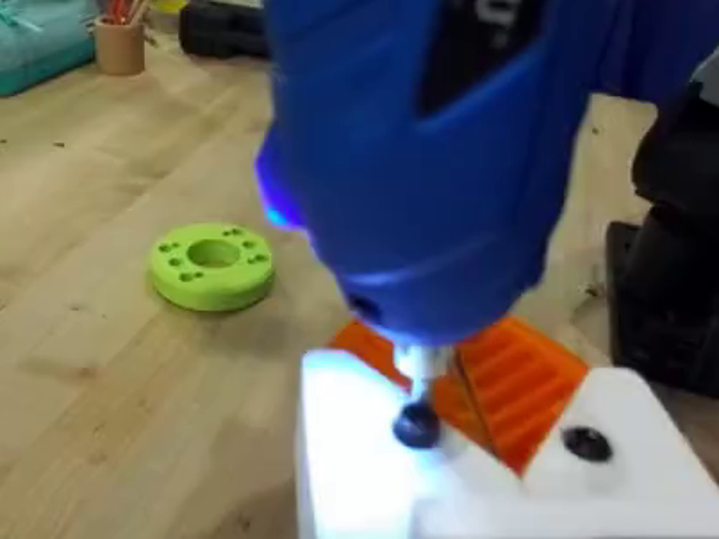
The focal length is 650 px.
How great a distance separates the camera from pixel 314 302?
1.492 ft

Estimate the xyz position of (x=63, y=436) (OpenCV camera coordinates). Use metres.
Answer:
(-0.156, 0.088, 0.327)

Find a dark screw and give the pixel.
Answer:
[416, 422]

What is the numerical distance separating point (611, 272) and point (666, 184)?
4.08 inches

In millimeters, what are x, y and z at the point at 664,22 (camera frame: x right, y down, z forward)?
(564, -463, 1310)

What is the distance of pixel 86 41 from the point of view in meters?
0.76

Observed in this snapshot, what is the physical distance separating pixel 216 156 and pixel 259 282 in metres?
0.23

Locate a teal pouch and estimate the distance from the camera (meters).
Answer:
(22, 33), 0.668 meters

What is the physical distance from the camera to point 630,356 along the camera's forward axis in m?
0.44

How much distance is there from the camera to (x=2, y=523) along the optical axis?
28.2 centimetres

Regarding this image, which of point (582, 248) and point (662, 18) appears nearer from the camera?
point (582, 248)

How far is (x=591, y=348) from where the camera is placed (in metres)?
0.46

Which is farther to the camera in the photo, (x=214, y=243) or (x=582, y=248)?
(x=582, y=248)

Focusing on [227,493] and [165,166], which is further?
[165,166]

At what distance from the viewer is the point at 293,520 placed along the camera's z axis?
31.2 cm

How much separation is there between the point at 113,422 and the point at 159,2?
2.815ft

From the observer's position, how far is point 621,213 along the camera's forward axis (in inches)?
24.58

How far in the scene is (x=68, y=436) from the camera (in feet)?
1.07

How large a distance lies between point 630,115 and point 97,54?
65.9 centimetres
